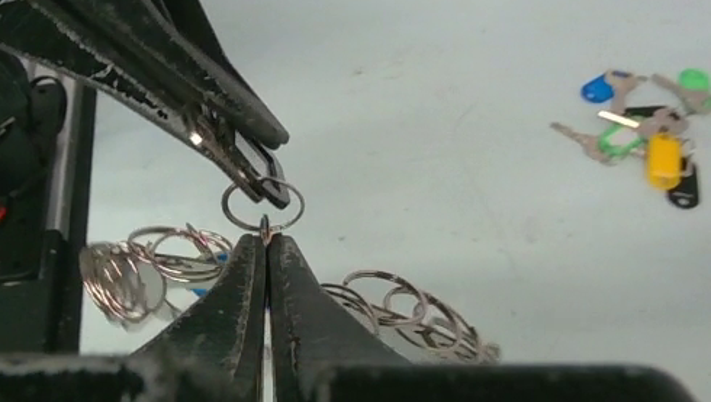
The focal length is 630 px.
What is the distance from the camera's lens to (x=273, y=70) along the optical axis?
56.7cm

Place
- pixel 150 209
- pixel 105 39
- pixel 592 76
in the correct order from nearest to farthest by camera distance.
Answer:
pixel 105 39 < pixel 150 209 < pixel 592 76

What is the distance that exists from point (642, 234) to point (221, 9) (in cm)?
42.7

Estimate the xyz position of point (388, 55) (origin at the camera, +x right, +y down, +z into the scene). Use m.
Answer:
(0.028, -0.134, 0.579)

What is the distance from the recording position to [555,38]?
1.939 feet

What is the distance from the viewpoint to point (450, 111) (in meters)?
0.54

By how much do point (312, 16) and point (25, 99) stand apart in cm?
29.6

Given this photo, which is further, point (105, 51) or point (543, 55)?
point (543, 55)

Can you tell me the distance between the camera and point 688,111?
54.0 cm

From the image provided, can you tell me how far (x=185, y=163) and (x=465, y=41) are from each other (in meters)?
0.28

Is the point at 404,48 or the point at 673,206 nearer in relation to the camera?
the point at 673,206

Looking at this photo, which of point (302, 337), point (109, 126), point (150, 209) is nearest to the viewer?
point (302, 337)

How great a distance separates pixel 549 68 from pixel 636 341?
0.25 metres

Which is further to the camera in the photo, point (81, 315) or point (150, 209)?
point (150, 209)

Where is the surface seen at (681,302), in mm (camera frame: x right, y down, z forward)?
(215, 67, 451)

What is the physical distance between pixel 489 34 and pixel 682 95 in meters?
0.17

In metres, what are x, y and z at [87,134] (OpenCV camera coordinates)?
(-0.236, -0.058, 0.522)

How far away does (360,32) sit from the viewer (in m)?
0.59

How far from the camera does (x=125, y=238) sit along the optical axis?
46.4 cm

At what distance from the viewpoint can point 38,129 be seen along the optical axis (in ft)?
1.63

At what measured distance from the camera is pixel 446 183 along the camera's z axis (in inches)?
19.74

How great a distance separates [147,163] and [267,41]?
17.2 centimetres

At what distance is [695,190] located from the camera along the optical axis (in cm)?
49.7
